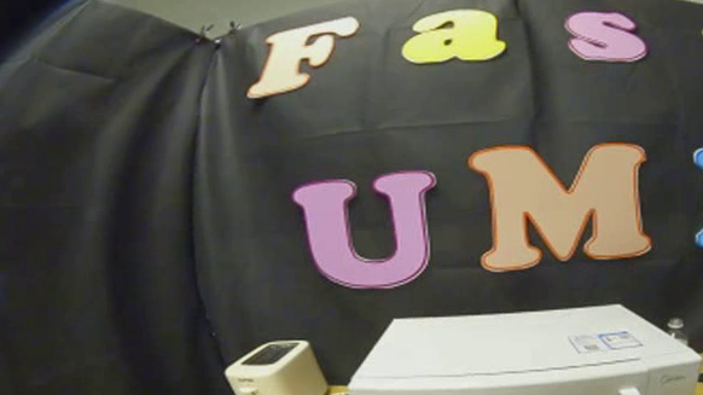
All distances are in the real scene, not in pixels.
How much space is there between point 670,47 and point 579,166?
0.39 meters

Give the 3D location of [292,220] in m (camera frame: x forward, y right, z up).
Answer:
(0.780, -0.120, -0.048)

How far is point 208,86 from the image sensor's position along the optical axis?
855 mm

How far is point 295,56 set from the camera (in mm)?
783

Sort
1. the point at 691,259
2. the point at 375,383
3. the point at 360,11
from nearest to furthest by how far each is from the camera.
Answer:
the point at 375,383, the point at 691,259, the point at 360,11

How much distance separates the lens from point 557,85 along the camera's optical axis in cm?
62.6

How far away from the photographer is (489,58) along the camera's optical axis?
2.172 ft

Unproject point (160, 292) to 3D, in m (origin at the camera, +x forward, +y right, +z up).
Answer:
(0.798, -0.463, -0.210)

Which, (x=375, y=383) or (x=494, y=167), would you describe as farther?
(x=494, y=167)

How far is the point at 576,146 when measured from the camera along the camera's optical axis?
61.4 centimetres

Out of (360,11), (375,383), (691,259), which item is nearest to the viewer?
(375,383)

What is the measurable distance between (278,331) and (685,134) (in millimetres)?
980

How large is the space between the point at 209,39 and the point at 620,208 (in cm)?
102.7

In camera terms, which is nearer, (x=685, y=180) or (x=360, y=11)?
(x=685, y=180)

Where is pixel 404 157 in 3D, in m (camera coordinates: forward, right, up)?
(0.708, 0.093, 0.084)

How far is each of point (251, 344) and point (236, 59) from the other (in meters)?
0.73

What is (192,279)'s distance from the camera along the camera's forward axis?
34.15 inches

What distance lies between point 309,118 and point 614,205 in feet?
2.03

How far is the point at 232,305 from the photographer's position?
0.84 meters

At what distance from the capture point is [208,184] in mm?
845

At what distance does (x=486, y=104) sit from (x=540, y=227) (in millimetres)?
280

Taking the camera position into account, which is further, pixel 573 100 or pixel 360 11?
pixel 360 11

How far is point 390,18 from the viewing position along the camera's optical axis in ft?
2.37
